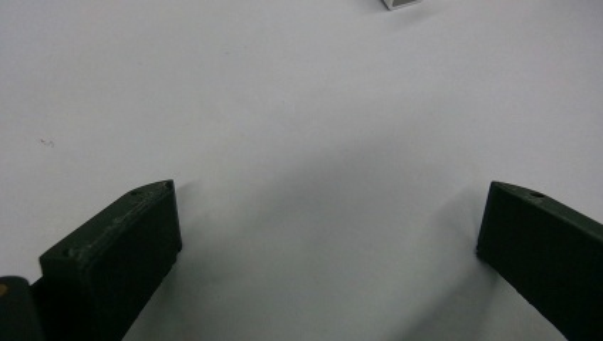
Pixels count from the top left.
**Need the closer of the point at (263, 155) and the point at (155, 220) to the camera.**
point at (155, 220)

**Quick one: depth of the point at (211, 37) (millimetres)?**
139

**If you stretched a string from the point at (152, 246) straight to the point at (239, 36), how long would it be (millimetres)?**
104

